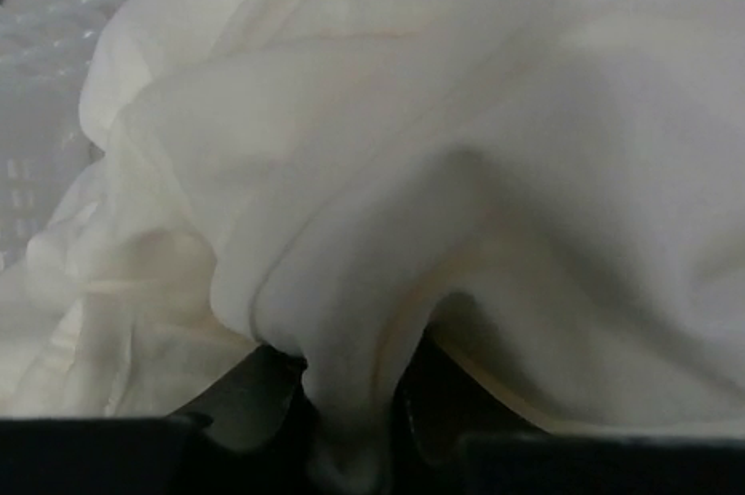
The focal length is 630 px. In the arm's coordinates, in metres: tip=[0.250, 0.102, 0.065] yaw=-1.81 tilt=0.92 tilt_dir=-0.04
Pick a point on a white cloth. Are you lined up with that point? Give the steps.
White cloth: at (560, 178)
Going straight down, the gripper lands at: (355, 296)
Error right in the picture ≈ 0.045 m
Error up in the picture ≈ 0.024 m
Picture right, in the arm's axes = (cos(yaw), sin(yaw)) = (cos(-1.81), sin(-1.81)) = (-0.237, -0.972)
Picture up, in the arm's axes = (-sin(yaw), cos(yaw)) = (0.972, -0.237)
Move = error right * picture right + error up * picture up = 0.045 * (-0.237, -0.972) + 0.024 * (0.972, -0.237) = (0.013, -0.049) m
Target = tip + move = (0.250, 0.102) + (0.013, -0.049) = (0.263, 0.053) m
Length of the move = sqrt(0.013^2 + (-0.049)^2) = 0.051 m
Lined up (within 0.02 m)? 0.051 >= 0.02, so no
